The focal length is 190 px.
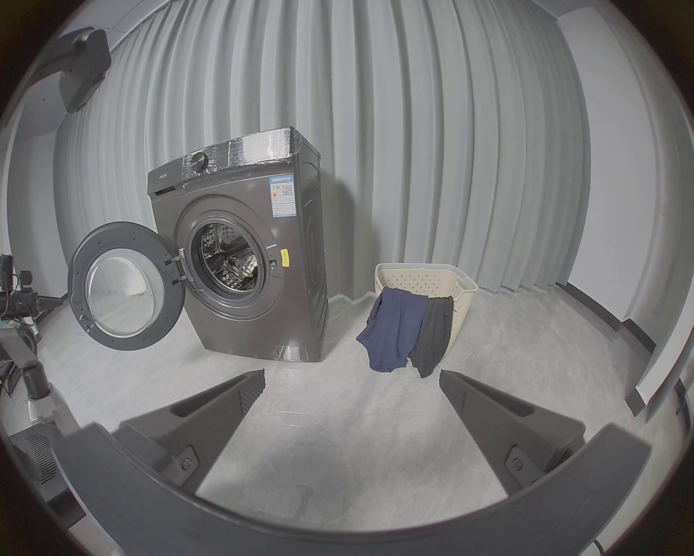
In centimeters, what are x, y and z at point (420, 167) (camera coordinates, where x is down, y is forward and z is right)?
(-59.4, 89.4, 39.8)

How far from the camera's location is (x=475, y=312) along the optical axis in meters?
1.033

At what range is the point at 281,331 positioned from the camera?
2.195 ft

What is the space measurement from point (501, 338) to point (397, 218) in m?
0.877

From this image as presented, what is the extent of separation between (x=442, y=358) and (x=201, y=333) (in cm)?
110.8

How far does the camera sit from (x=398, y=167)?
34.15 inches

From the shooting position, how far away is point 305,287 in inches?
23.02

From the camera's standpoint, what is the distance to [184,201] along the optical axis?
463 mm

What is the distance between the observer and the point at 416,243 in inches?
42.21

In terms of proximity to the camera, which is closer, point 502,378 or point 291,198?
point 291,198

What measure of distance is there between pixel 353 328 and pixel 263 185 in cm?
77.6

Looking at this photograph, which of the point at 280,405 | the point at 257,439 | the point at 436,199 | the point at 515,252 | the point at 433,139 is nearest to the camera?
the point at 257,439

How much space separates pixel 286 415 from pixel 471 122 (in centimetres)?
162.2

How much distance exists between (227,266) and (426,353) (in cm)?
101.2

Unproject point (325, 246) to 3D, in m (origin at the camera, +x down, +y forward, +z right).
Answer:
(-0.176, 1.058, -0.124)

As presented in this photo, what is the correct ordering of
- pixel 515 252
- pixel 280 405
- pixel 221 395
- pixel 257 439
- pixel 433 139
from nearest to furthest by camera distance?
pixel 221 395
pixel 257 439
pixel 280 405
pixel 433 139
pixel 515 252

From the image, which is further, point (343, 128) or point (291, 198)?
point (343, 128)

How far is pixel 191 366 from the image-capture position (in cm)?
68.0

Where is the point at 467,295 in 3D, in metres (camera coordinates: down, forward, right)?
(0.066, 0.605, 0.433)

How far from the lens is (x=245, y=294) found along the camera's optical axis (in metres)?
0.646

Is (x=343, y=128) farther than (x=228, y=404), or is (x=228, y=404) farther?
(x=343, y=128)

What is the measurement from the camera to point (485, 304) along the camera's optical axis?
1097 mm

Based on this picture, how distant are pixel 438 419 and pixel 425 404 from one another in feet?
0.236
